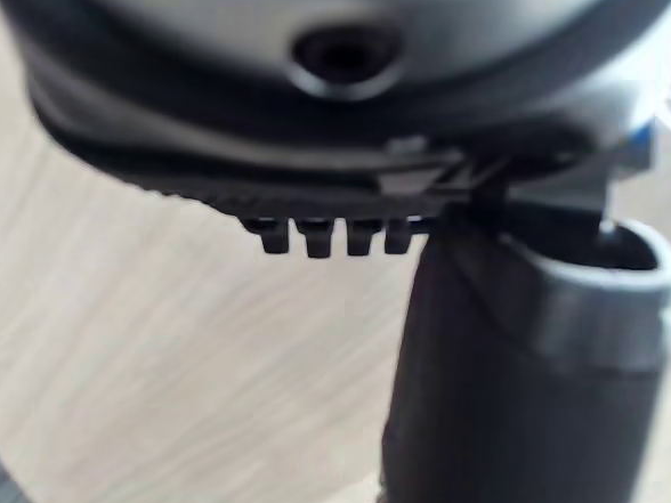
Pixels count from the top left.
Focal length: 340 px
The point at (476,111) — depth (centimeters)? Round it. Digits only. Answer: 4
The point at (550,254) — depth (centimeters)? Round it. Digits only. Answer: 5
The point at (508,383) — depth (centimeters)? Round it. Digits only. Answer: 4
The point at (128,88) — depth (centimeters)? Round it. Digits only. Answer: 4
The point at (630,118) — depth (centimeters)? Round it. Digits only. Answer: 4
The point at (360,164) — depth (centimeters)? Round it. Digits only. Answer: 4
